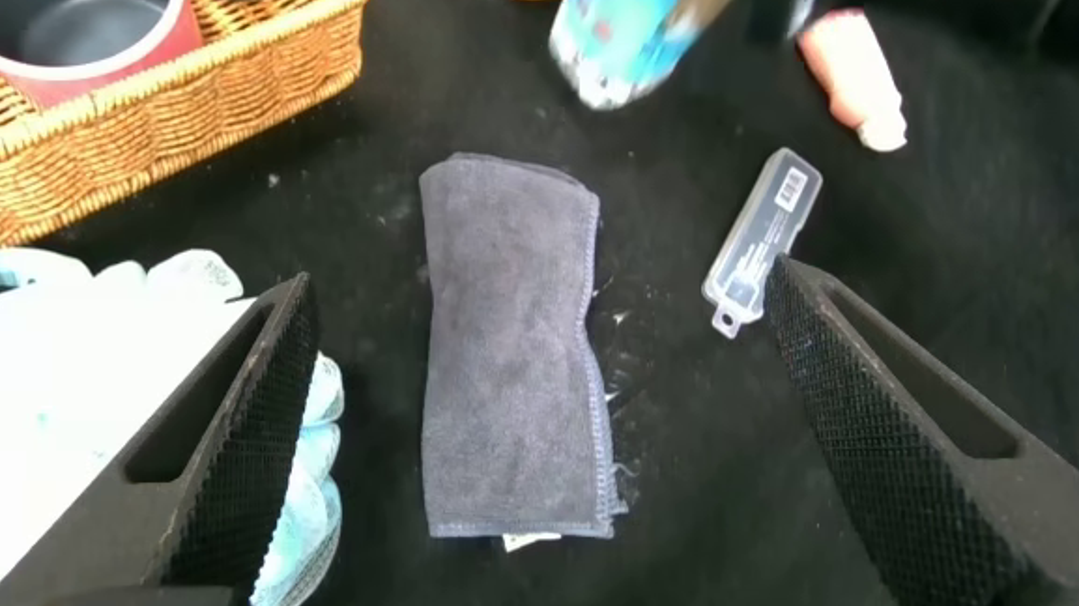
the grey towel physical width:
8 cm.
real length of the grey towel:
17 cm.
